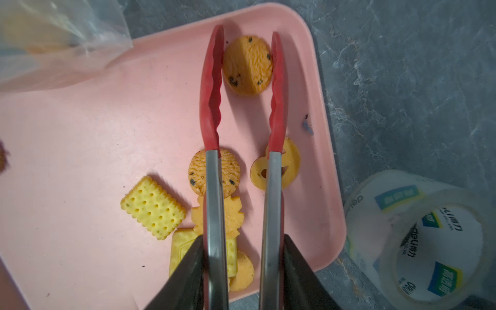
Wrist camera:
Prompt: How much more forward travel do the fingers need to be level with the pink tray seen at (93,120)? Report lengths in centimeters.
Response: Measured along the approach axis, the fingertips are short of the pink tray seen at (93,120) by 7 cm.

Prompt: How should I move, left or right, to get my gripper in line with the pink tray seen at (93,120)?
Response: In this image, the pink tray seen at (93,120) sits on the gripper's left.

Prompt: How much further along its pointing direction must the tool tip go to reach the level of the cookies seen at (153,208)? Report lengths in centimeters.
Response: The cookies seen at (153,208) lies ahead of the gripper tips, along the gripper axis, by 5 cm.

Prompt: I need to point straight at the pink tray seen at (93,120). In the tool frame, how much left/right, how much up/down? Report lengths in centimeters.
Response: In gripper coordinates, pointing the fingers straight at the pink tray seen at (93,120) calls for a shift of 12 cm left and 5 cm up.

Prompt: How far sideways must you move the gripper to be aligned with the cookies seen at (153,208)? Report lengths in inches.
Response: The TCP must translate sideways to align with the cookies seen at (153,208), by 3 in left.

